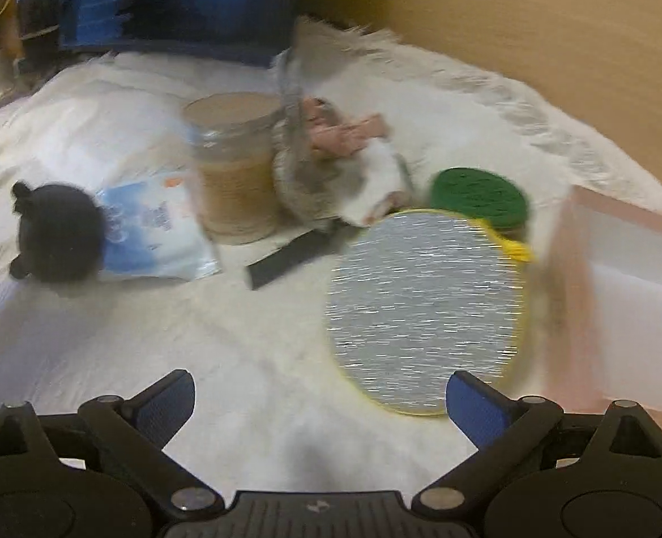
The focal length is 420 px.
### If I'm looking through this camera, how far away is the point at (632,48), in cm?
About 26.7 cm.

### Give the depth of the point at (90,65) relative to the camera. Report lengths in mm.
About 554 mm.

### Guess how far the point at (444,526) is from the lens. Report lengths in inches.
About 2.0 in.

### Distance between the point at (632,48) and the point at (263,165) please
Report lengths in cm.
About 34.3 cm.

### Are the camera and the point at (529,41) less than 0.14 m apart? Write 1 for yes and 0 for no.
0

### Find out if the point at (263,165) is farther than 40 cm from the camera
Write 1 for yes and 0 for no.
0

